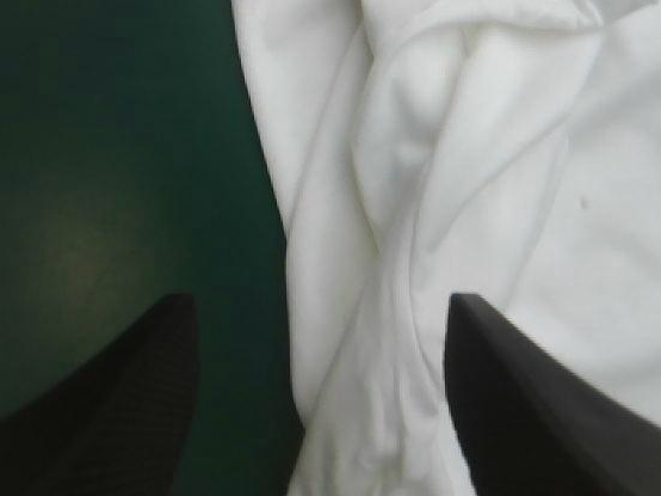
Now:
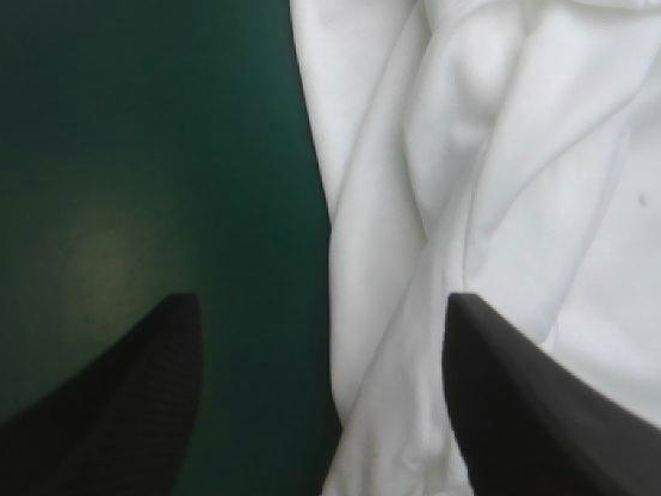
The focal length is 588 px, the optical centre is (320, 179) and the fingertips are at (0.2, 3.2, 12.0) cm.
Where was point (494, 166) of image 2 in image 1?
[436, 187]
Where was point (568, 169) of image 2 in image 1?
[508, 184]
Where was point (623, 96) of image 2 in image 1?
[558, 114]
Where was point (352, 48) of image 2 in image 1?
[298, 70]
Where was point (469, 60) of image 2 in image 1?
[411, 84]
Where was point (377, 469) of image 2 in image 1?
[337, 470]
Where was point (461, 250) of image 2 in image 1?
[407, 267]
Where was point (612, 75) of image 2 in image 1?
[548, 94]
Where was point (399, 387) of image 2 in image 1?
[354, 394]
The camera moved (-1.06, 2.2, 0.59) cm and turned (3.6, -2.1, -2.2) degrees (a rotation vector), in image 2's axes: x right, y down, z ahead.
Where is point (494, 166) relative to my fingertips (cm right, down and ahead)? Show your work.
In image 1: (436, 187)
Lens distortion: small
Corrected for the turn = (436, 187) rotated by (-3.6, 2.1, 2.2) degrees = (458, 229)
Parallax in y = 229 − 166 = 63 px
Pixels from centre = 229 − 179 = 50 px
Depth = (focal length × move down − pixels from centre × move ahead) / parallax = (588 × 2.2 − 50 × 0.59) / 63 = (1293.6 − 29.5) / 63 = 1264.1 / 63 = 20.1 cm
Right of the camera = (x − centre x) × depth / focal length = (494 − 320) × 20.1 / 588 = 5.9 cm
Down from the camera = (y − centre y) × depth / focal length = (166 − 179) × 20.1 / 588 = -0.4 cm
From the fingertips = (right, down, depth) − fingertips = (5.9, -0.4, 20.1) − (0.2, 3.2, 12.0) = (5.7, -3.6, 8.1) cm
Is that point where the fingertips would close? no
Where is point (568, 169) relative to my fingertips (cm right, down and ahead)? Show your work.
In image 1: (508, 184)
Lens distortion: small
Corrected for the turn = (508, 184) rotated by (-3.6, 2.1, 2.2) degrees = (532, 229)
Parallax in y = 229 − 169 = 60 px
Pixels from centre = 229 − 179 = 50 px
Depth = (focal length × move down − pixels from centre × move ahead) / parallax = (588 × 2.2 − 50 × 0.59) / 60 = (1293.6 − 29.5) / 60 = 1264.1 / 60 = 21.1 cm
Right of the camera = (x − centre x) × depth / focal length = (568 − 320) × 21.1 / 588 = 8.9 cm
Down from the camera = (y − centre y) × depth / focal length = (169 − 179) × 21.1 / 588 = -0.4 cm
From the fingertips = (right, down, depth) − fingertips = (8.9, -0.4, 21.1) − (0.2, 3.2, 12.0) = (8.7, -3.6, 9.1) cm
Is that point where the fingertips would close? no
